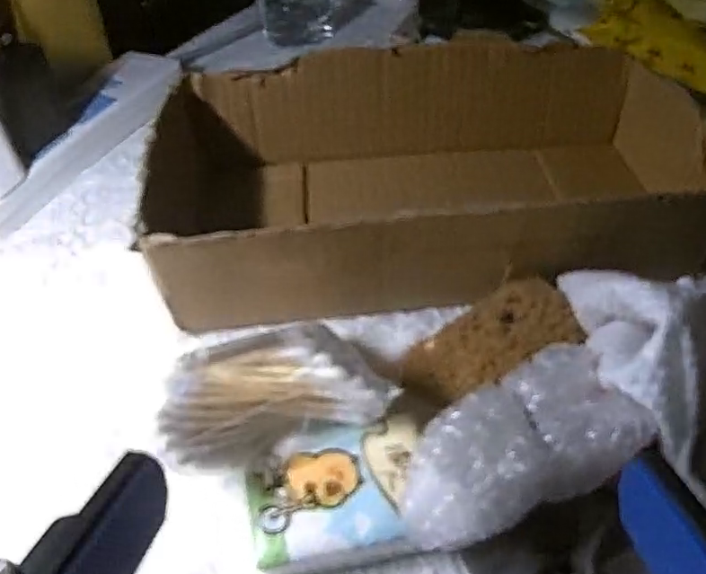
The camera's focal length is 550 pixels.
What depth would a depth sensor at the camera report for the cardboard box at [439, 256]?
=> 8.4 inches
Distance of the surface at [221, 16] from the lens?
=> 19.6 inches
Give the 3D distance separating the bubble wrap at [511, 454] and the cardboard box at [439, 256].
=> 3.9 inches
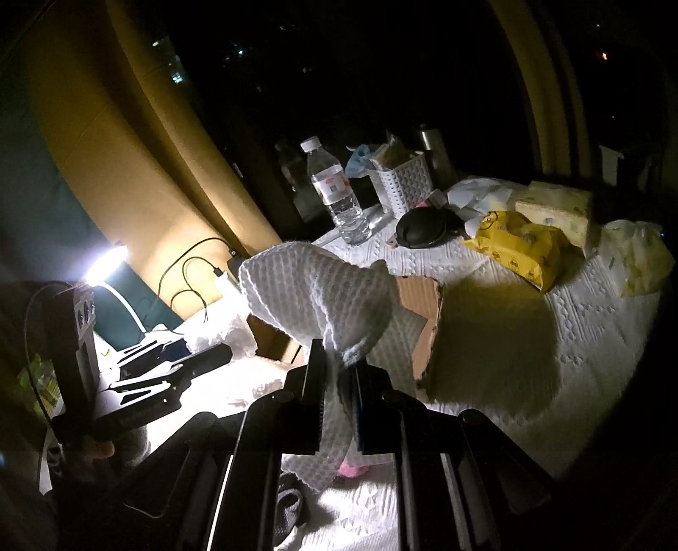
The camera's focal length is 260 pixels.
What depth would a depth sensor at the camera report for the white waffle cloth at [313, 292]?
=> 5.2 inches
Distance of the box at [418, 296] from the lens?
=> 12.0 inches
Give the 3D distance separating the surface at [331, 454] and the surface at [499, 269].
=> 13.0 inches
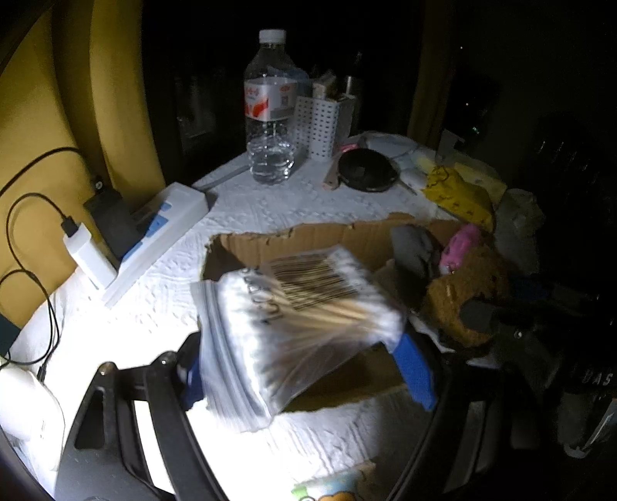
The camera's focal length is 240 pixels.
What depth would a depth sensor at the camera report for the black round pouch at [368, 170]?
=> 12.7 inches
Distance of the yellow packet at [459, 193] from the lens?
=> 11.8 inches
Give the 3D distance separating the yellow packet at [459, 193] and the white perforated basket at [320, 123].
=> 9.8 inches
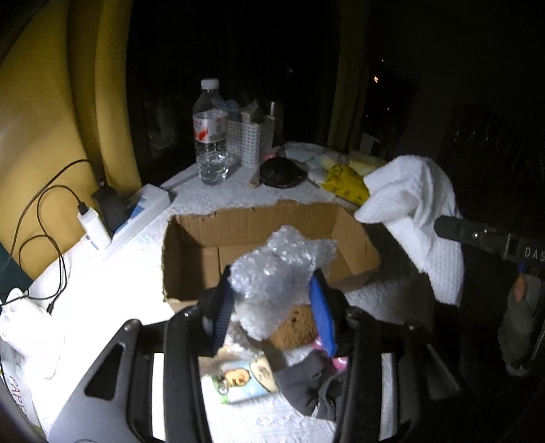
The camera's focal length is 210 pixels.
What depth would a depth sensor at the camera report for the cartoon-printed packet at [244, 378]?
=> 6.5 inches
Distance of the dark round pouch at [280, 172] from the lens?
=> 16.9 inches
Give the 3D distance separating the surface at [310, 352] and the brown plush at [294, 327].
=> 1.6 inches
